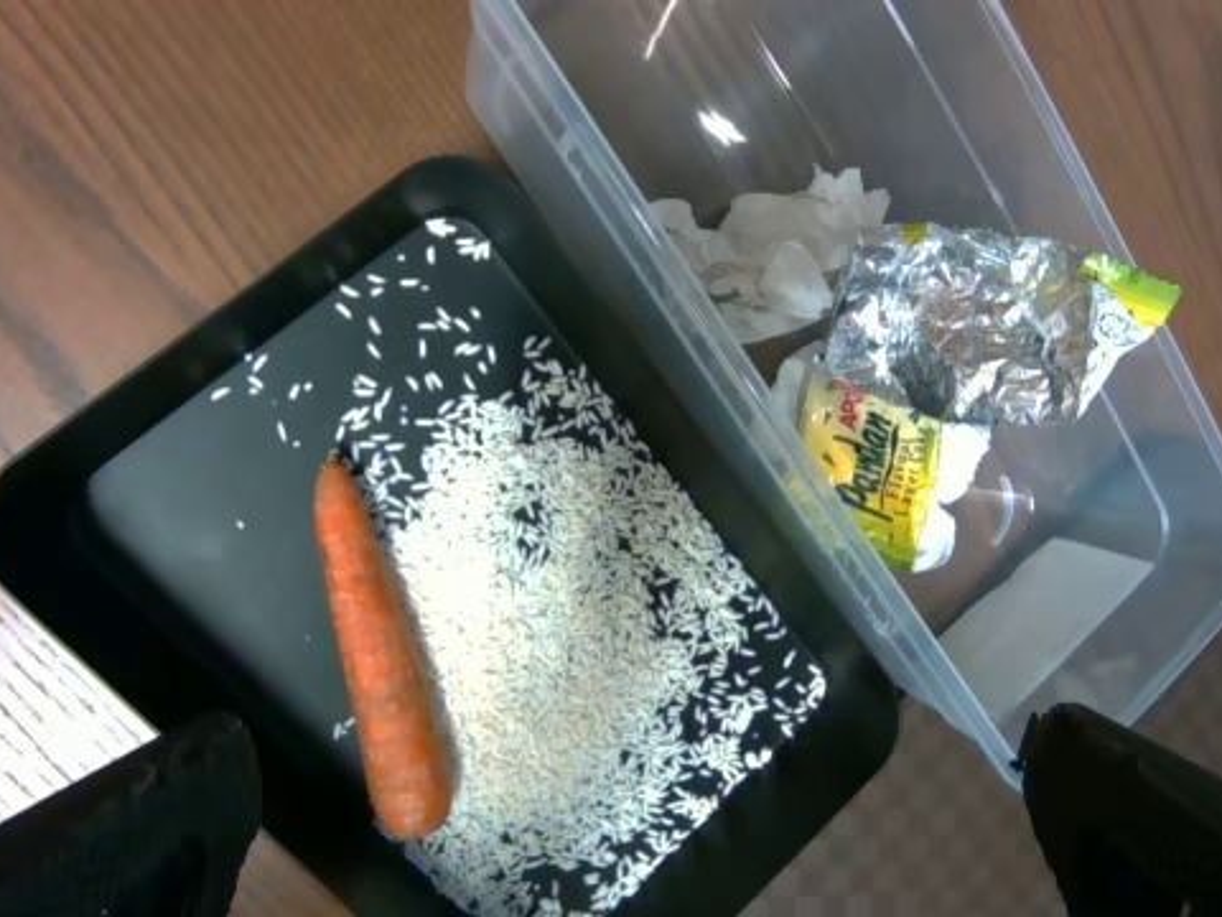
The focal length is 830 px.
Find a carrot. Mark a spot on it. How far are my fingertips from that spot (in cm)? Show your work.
Where the fingertips would meet: at (626, 753), depth ≈ 9.5 cm
Carrot: at (380, 648), depth ≈ 27.2 cm
Ahead = object depth − fingertip depth = 27.2 − 9.5 = 17.7 cm
Right of the fingertips ≈ -8.3 cm
Down from the fingertips ≈ 2.8 cm
Straight-line distance = √(ahead² + right² + down²) = √(17.7² + (-8.3)² + 2.8²) = 19.7 cm
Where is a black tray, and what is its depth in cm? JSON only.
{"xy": [197, 497], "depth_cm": 27.3}
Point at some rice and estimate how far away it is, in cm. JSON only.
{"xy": [553, 635], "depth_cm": 31.1}
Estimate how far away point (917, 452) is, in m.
0.303
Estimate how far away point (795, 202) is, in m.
0.310
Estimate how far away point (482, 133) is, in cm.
29.6
